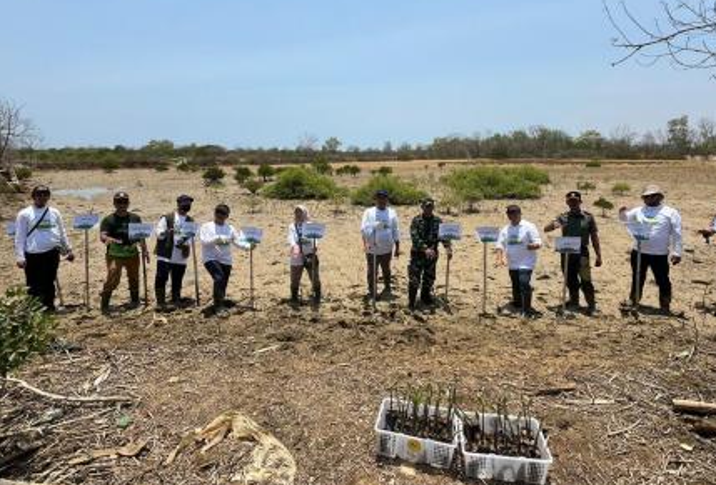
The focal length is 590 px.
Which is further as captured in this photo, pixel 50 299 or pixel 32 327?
pixel 50 299

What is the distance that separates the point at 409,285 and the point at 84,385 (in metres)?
4.24

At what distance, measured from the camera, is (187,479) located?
12.5 ft

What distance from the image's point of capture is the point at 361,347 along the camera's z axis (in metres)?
6.22

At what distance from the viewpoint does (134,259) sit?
8176 mm

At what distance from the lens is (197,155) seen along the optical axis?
207 ft

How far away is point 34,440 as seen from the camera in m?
4.24

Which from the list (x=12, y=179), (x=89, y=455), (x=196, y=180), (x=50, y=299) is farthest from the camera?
(x=196, y=180)

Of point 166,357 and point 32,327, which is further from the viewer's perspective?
point 166,357

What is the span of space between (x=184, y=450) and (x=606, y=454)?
2.94m

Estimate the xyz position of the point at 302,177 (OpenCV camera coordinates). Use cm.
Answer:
(-209, -250, 2259)

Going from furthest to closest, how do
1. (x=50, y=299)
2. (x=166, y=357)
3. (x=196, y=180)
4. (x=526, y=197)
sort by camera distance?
(x=196, y=180) > (x=526, y=197) > (x=50, y=299) > (x=166, y=357)

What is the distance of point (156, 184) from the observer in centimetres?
3106

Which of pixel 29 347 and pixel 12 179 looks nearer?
pixel 29 347

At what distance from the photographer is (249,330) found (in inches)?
268

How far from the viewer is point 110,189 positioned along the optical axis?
28.5m

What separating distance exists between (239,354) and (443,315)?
2.84 meters

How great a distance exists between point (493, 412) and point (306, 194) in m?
18.2

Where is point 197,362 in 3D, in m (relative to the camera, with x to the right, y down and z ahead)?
(-1.54, 1.15, 5.73)

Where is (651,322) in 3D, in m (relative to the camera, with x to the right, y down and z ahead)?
(3.67, 1.00, 7.21)

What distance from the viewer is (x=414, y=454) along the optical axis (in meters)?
3.93

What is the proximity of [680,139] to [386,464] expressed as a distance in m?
84.1

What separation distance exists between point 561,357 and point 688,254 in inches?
297
